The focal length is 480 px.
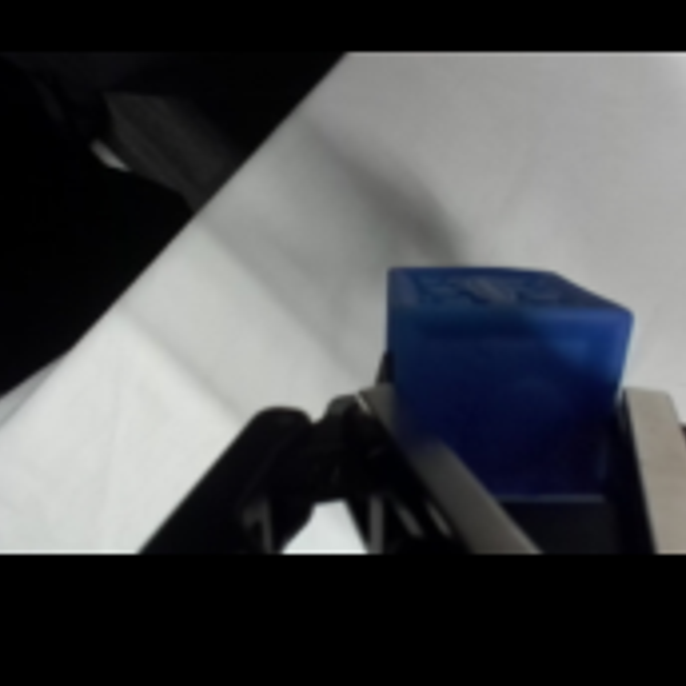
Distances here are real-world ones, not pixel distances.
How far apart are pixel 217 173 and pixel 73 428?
99.7cm

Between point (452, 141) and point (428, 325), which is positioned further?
point (452, 141)

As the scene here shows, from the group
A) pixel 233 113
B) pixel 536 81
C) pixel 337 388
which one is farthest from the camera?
pixel 233 113

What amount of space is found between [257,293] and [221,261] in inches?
1.03

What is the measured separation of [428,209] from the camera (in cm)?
24.8

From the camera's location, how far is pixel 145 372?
0.296 metres

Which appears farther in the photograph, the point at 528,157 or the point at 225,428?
the point at 225,428

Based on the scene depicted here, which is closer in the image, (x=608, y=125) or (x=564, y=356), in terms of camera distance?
(x=564, y=356)

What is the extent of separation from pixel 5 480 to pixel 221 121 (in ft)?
3.354

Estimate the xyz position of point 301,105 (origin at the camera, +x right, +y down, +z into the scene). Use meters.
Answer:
(-0.021, -0.122, 0.241)

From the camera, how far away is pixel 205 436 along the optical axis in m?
0.305

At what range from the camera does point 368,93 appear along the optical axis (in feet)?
0.767

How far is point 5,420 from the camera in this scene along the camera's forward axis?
32.0 centimetres

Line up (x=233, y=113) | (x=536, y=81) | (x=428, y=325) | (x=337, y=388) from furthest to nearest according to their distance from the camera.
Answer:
(x=233, y=113) → (x=337, y=388) → (x=536, y=81) → (x=428, y=325)

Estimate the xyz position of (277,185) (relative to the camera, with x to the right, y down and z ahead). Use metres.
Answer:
(-0.035, -0.084, 0.253)

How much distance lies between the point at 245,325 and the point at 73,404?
0.398ft

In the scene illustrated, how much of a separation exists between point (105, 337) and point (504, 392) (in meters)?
0.252

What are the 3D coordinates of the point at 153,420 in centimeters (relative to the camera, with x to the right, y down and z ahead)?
(-11.5, 4.7, 30.5)

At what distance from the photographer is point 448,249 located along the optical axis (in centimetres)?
25.3

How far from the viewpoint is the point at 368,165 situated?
0.244m

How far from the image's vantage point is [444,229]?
250 mm

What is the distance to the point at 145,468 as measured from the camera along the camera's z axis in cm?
31.6
